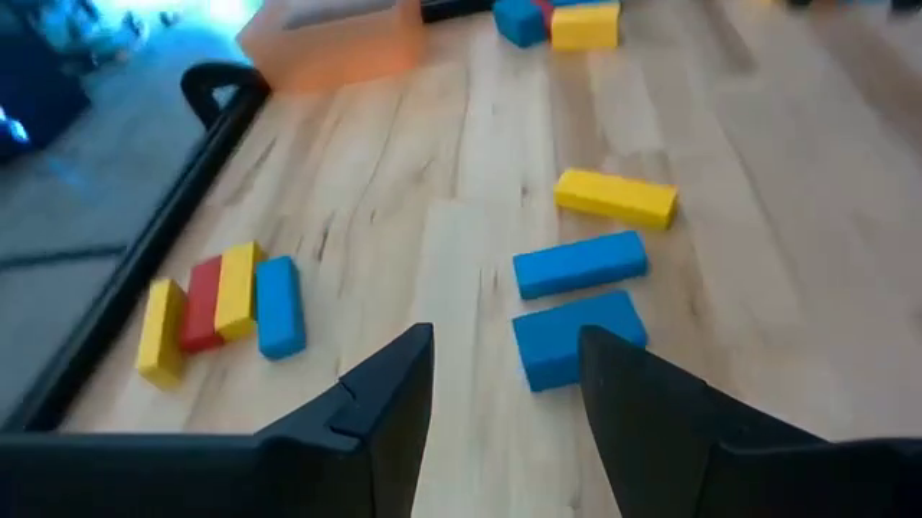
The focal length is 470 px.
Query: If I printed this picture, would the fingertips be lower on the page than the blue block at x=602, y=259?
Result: Yes.
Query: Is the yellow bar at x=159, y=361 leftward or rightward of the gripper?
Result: Left.
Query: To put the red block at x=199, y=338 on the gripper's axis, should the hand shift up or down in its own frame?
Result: Down.
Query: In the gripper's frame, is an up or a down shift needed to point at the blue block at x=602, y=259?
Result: Down.
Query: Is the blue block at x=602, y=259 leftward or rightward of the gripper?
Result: Right.
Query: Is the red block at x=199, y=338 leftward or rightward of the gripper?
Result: Left.
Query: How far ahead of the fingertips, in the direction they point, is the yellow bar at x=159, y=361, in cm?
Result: 15.2 cm.
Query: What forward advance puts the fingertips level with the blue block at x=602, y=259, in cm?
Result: 15.9 cm.
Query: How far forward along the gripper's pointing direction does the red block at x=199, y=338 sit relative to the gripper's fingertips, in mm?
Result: 174 mm.
